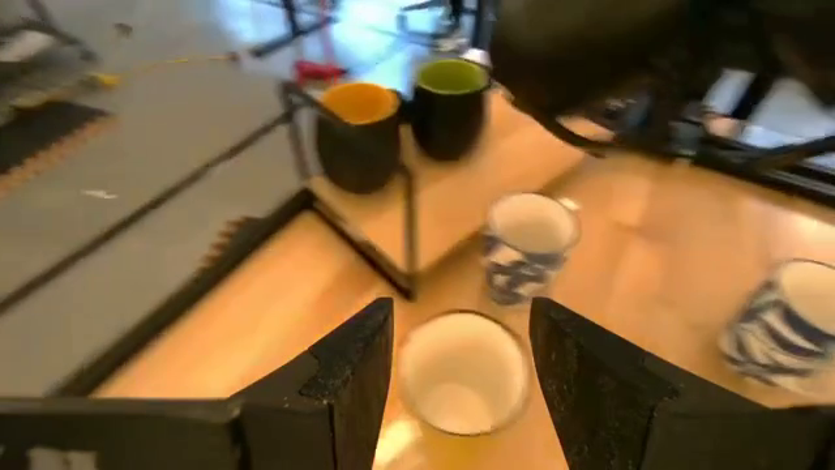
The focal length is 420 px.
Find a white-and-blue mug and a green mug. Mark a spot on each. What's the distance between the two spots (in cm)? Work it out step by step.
White-and-blue mug: at (531, 233), depth ~ 42.0 cm
Green mug: at (448, 109), depth ~ 49.9 cm
Difference across the image ~ 16.7 cm
Depth difference = 49.9 - 42.0 = 7.9 cm
Straight-line distance = sqrt(difference across the image**2 + depth difference**2) = sqrt(16.7**2 + 7.9**2) = 18.5 cm
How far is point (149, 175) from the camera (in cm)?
199.2
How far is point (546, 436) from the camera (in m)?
0.38
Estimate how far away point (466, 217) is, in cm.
51.1
